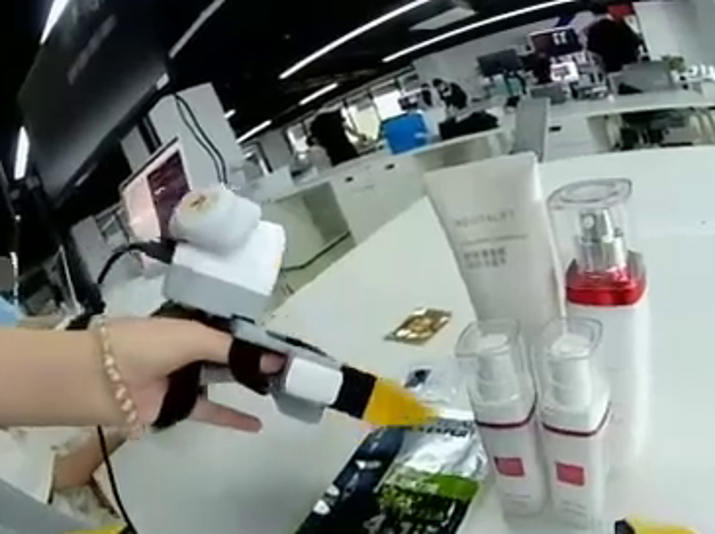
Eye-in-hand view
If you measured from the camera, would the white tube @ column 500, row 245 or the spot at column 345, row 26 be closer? The white tube @ column 500, row 245
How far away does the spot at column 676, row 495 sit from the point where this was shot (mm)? Approximately 153 mm
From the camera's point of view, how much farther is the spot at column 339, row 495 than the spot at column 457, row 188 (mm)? Approximately 69 mm
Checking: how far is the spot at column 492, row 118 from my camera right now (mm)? Approximately 2456 mm
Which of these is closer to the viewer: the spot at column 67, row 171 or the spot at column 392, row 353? The spot at column 392, row 353
